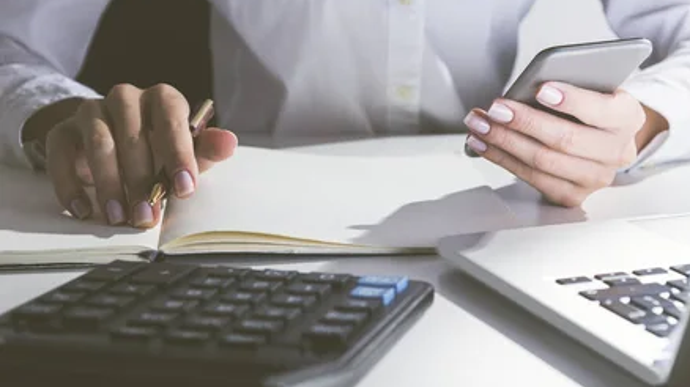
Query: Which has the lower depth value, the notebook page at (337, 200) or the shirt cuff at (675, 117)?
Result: The nearer one is the notebook page.
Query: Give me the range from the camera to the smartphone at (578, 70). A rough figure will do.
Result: The camera is 84 cm from the smartphone at (578, 70).
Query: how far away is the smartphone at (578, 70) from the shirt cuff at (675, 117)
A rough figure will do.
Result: I'd say 16 cm.
